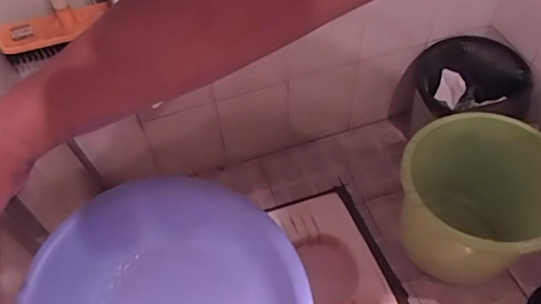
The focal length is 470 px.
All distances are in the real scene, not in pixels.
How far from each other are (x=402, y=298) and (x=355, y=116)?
1.821 ft

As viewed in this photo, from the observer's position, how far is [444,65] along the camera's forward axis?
1307 millimetres

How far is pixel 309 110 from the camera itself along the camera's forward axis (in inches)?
55.33

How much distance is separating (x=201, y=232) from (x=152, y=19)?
0.413 m

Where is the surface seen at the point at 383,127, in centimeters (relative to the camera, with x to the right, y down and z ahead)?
(35.2, -7.9, 149.7)

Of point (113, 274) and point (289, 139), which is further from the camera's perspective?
point (289, 139)

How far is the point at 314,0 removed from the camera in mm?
299

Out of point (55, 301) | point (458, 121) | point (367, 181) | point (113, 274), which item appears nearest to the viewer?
point (55, 301)

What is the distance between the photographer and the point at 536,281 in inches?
45.82

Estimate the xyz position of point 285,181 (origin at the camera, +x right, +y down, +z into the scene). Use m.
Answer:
(0.043, 0.088, 1.375)

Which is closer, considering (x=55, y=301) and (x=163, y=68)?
(x=163, y=68)

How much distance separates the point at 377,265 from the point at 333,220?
16.5 cm

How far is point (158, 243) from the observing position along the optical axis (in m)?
0.644

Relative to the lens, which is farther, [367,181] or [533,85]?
[367,181]

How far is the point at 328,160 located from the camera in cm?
142.4

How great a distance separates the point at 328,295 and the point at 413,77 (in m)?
0.635

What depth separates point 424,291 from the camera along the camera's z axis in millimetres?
1208

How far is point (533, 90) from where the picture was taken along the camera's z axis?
1176mm

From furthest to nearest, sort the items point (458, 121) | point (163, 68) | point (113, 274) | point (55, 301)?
point (458, 121)
point (113, 274)
point (55, 301)
point (163, 68)

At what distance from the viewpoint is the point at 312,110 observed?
1407 mm

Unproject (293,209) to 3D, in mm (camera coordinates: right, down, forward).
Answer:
(62, 163, 1334)

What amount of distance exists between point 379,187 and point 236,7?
1154mm

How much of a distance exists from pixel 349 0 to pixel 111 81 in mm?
163
